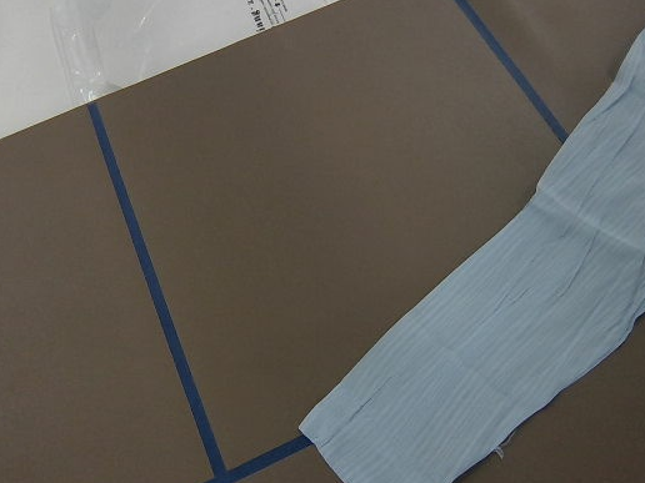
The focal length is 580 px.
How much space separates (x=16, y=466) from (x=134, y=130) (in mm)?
321

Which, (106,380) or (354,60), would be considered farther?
(354,60)

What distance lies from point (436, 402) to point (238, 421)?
0.160 metres

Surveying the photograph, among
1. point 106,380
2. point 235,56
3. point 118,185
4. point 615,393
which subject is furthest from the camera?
point 235,56

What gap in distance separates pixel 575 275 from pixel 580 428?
4.96 inches

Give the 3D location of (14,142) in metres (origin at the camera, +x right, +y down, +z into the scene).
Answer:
(-0.312, -0.100, 0.595)

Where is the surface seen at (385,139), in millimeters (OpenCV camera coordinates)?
(61, -99, 560)

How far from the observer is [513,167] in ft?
1.761

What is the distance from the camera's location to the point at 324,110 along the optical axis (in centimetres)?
57.8

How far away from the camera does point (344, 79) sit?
59.1 centimetres

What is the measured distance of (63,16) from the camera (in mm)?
794

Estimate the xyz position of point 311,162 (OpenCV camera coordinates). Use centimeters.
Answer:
(-1.0, -7.5, 55.7)

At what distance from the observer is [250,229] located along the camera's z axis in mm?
536

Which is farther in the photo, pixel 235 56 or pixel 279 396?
pixel 235 56

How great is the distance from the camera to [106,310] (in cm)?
51.8

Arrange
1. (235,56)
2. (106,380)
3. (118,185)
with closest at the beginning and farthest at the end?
(106,380) < (118,185) < (235,56)

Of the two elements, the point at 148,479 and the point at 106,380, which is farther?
the point at 106,380

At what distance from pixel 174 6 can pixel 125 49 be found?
0.089 m

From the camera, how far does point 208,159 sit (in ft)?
1.864

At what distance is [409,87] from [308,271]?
0.216m

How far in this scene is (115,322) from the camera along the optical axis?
0.512 m

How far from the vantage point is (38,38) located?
2.571 ft

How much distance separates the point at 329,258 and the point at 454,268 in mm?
110
